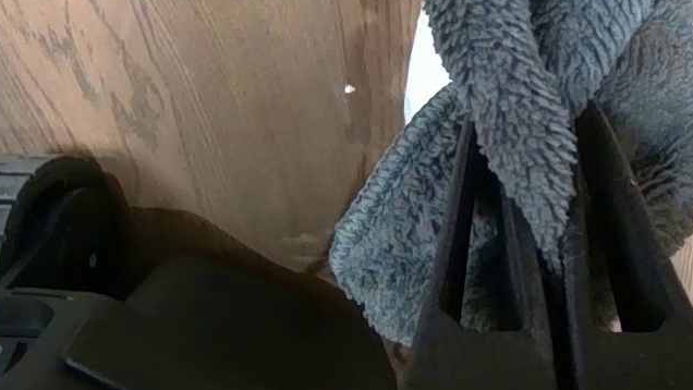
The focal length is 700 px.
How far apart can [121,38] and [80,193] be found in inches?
4.57

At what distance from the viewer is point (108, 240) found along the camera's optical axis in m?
0.580

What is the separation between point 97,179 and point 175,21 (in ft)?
0.480

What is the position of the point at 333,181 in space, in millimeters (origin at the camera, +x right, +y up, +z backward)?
(-9, 13, -549)

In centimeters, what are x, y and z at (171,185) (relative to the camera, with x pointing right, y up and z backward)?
(-13.4, 1.0, -57.8)

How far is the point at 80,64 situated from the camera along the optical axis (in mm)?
529

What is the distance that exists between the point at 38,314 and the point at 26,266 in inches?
2.80

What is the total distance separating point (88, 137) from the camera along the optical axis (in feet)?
1.853

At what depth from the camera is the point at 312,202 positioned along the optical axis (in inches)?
22.18

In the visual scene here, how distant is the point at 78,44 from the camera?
0.519m

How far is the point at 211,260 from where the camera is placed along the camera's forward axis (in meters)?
0.610

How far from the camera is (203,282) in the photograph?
545 millimetres

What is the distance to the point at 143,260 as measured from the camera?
62.6cm

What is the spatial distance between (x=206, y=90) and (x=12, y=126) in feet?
0.516

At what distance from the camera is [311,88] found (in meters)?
0.506

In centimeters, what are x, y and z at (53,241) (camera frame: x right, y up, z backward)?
(-19.3, -2.8, -51.4)
